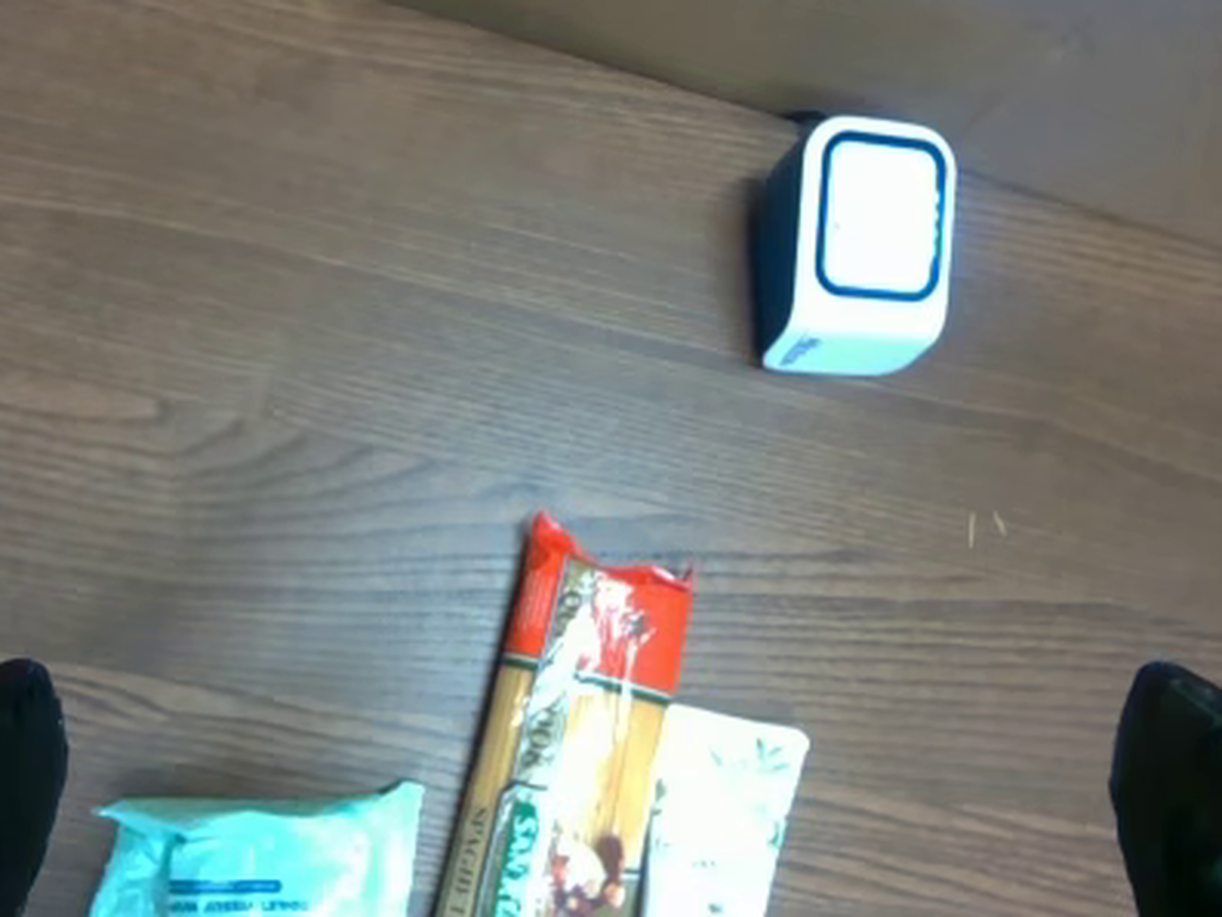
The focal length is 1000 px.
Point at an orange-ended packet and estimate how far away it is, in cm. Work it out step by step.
Pixel: (546, 856)
Opposite edges: (490, 714), (655, 754)
Span in the image = √((655 − 490)² + (754 − 714)²) = 170 px
Physical span ≈ 7.7 cm
Distance = focal length × physical span / span in the image = 1000 × 7.7 / 170 = 45.3 cm
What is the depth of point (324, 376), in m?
0.501
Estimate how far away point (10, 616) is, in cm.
43.5
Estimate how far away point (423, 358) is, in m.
0.516
